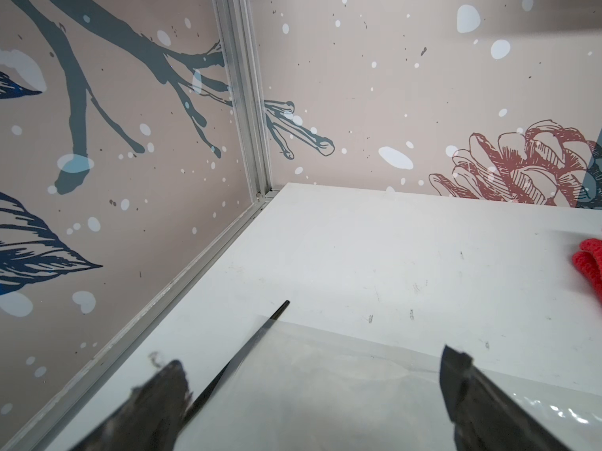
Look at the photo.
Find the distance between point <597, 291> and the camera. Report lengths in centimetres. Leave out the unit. 24.5
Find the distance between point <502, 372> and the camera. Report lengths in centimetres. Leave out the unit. 20.3
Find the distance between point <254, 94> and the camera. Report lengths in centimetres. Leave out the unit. 47.9
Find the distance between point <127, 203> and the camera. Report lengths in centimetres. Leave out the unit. 32.7
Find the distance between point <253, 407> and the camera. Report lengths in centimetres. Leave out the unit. 20.5
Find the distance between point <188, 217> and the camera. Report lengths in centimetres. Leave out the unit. 41.8
